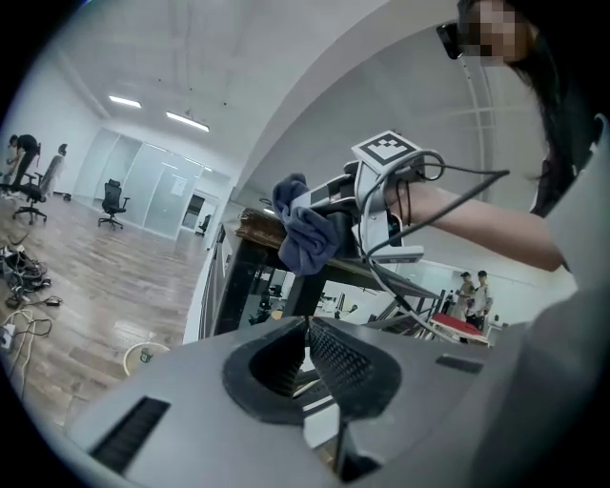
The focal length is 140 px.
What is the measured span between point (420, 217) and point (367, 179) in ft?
0.269

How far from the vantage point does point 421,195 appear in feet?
0.476

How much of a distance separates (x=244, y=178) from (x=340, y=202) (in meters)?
3.946

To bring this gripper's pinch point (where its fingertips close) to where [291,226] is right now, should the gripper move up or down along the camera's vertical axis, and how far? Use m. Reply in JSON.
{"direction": "up", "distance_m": 0.078}

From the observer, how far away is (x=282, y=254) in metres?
0.207

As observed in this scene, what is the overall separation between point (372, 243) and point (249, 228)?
0.176 m

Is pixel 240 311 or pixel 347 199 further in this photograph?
pixel 240 311

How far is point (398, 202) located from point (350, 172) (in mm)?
70

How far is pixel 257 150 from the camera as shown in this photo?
76.90 inches

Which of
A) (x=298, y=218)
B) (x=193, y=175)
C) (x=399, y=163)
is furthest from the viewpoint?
(x=193, y=175)

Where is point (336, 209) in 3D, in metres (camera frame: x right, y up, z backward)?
(0.038, 0.047, -0.184)

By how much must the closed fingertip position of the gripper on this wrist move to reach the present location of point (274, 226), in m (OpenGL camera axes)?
(-0.063, 0.083, -0.120)

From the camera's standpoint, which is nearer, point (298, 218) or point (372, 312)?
point (298, 218)

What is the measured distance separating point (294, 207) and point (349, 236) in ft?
0.301

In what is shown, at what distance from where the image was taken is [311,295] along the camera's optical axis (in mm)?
313

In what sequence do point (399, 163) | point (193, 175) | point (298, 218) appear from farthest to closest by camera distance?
point (193, 175), point (298, 218), point (399, 163)

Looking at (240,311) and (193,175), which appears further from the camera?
(193,175)

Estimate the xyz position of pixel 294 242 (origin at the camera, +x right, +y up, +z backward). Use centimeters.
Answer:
(-1.9, 0.3, -20.4)

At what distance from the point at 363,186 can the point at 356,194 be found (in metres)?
0.013

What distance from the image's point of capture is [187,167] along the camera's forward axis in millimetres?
3424

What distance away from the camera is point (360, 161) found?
15.5 cm

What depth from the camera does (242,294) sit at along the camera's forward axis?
231 mm

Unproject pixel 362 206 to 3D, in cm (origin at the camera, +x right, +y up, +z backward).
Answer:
(6.1, 4.2, -15.1)

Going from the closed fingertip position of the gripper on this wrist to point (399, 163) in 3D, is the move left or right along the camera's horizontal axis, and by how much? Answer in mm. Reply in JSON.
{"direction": "right", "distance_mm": 95}

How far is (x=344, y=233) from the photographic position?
0.657ft

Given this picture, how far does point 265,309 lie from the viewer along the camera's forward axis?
22.872 feet

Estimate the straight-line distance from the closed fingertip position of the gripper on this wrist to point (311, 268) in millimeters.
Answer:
101
